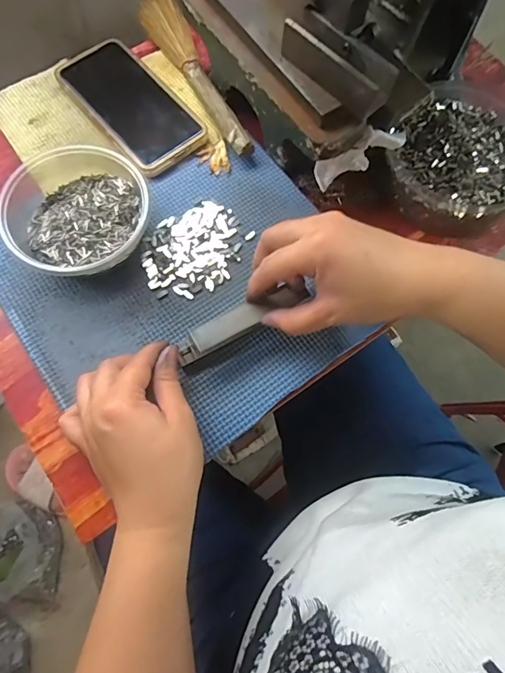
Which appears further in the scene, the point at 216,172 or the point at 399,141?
the point at 216,172

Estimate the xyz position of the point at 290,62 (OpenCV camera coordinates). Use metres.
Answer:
(0.031, -0.221, 0.342)

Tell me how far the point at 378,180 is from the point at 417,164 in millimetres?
36

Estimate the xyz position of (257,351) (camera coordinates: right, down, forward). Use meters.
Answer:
(0.004, 0.012, 0.348)

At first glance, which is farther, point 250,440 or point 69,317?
point 250,440

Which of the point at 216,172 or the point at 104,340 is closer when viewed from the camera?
the point at 104,340

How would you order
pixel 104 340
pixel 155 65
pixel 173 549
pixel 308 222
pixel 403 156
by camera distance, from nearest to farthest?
pixel 173 549 < pixel 308 222 < pixel 104 340 < pixel 403 156 < pixel 155 65

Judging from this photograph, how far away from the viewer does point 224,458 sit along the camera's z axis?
1043 mm

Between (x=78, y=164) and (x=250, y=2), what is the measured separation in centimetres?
20.2

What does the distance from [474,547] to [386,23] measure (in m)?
0.412

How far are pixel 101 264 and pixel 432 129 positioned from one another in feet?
1.042

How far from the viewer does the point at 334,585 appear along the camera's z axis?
23.5 centimetres

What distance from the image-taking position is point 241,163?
1.325 feet

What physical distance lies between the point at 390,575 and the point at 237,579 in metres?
0.259

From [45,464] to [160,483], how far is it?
11.8 centimetres

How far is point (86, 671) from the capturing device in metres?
0.247

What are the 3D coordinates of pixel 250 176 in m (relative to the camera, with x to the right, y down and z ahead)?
(-0.002, -0.150, 0.401)

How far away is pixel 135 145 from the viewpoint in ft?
1.282

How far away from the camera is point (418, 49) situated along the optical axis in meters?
0.423

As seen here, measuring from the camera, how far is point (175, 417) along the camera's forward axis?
0.923 ft

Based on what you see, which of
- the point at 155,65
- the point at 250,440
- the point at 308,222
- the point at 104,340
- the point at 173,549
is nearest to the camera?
the point at 173,549

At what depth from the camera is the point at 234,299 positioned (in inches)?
14.24

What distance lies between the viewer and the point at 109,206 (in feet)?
1.166
